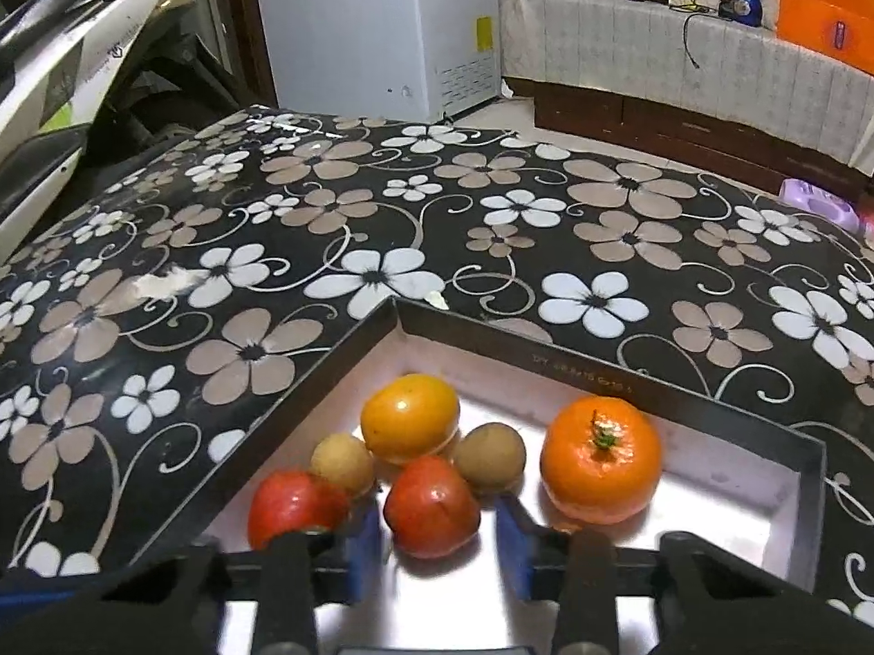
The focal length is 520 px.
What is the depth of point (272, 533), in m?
0.147
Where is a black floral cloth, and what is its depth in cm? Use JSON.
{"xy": [359, 235], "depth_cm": 32.5}
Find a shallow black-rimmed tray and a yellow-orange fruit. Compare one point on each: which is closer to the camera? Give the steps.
Shallow black-rimmed tray: at (811, 504), depth ~ 12.7 cm
Yellow-orange fruit: at (408, 418), depth ~ 17.7 cm
Comparison: 12.7 < 17.7
Answer: shallow black-rimmed tray
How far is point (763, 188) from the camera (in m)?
1.295
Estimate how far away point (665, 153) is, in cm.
144.4
